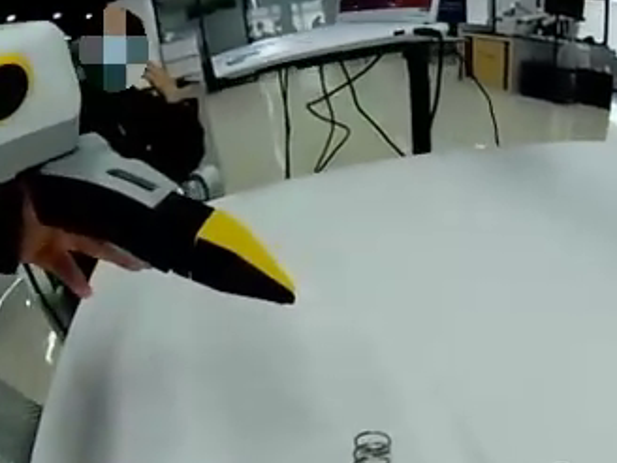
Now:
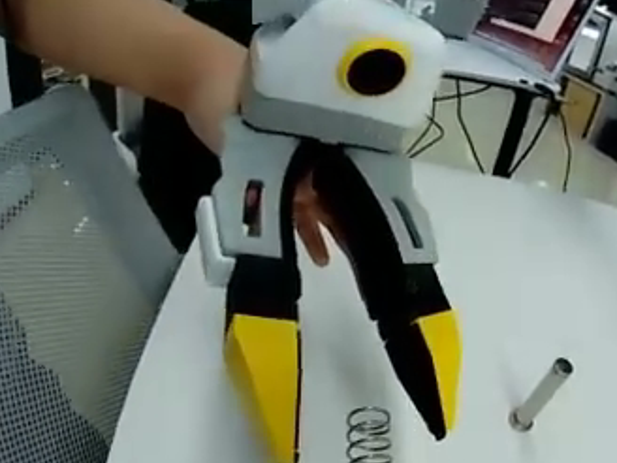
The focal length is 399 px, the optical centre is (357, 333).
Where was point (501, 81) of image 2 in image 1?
[375, 43]
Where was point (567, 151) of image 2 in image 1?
[488, 105]
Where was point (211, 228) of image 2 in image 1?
moved
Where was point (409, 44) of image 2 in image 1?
moved
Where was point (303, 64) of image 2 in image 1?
moved
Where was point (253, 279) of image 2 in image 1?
moved
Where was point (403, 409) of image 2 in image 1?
out of view
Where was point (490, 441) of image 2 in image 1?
out of view
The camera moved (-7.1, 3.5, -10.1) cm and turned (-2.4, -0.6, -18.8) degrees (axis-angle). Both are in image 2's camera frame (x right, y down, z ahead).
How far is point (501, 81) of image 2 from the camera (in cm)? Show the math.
Match in image 1: (375, 43)
Lens distortion: too large to triangulate
Depth ≈ 43.2 cm
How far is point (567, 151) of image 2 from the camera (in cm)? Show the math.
Match in image 1: (488, 105)
Lens distortion: too large to triangulate
Depth ≈ 341.5 cm
